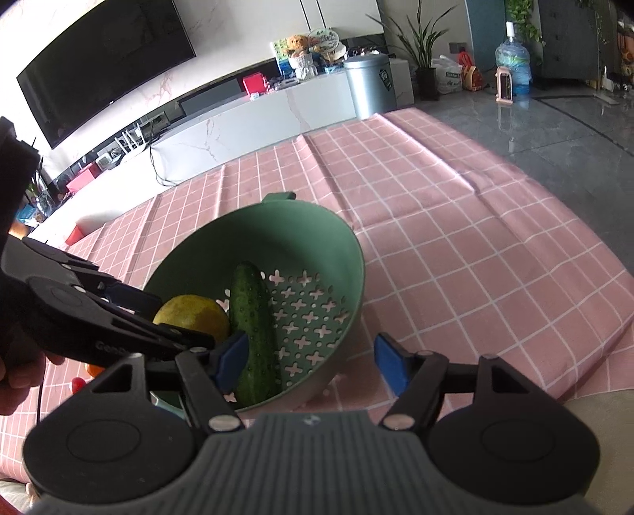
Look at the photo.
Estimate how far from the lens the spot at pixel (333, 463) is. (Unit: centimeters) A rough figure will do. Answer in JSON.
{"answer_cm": 4}

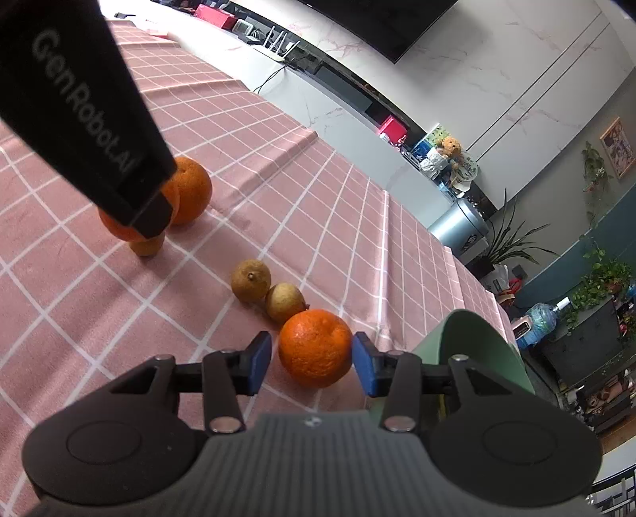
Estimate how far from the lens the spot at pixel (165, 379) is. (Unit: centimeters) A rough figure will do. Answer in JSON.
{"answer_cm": 7}

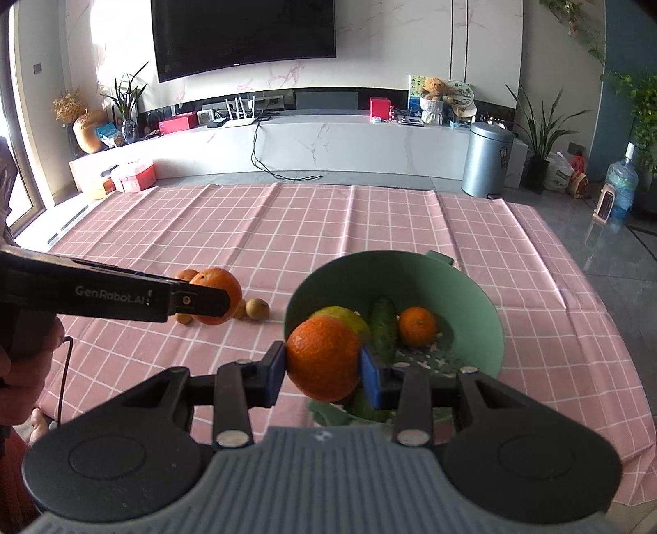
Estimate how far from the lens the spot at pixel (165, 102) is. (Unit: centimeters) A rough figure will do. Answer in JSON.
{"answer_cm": 173}

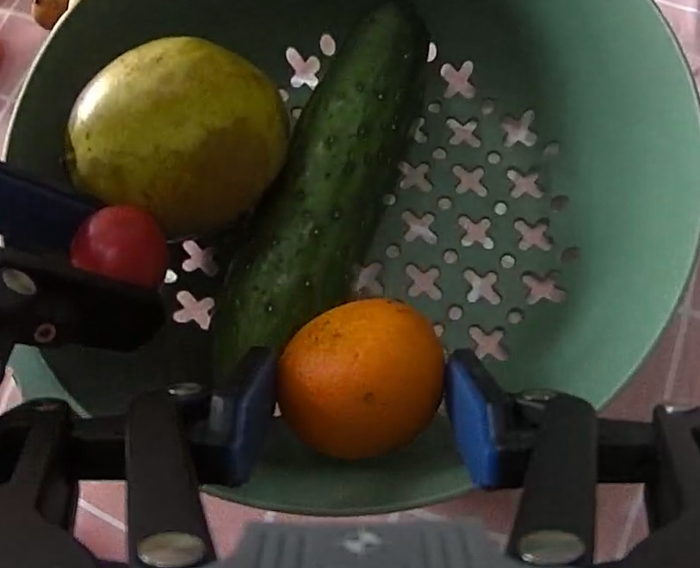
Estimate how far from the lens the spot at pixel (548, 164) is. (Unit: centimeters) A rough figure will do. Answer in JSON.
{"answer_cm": 22}

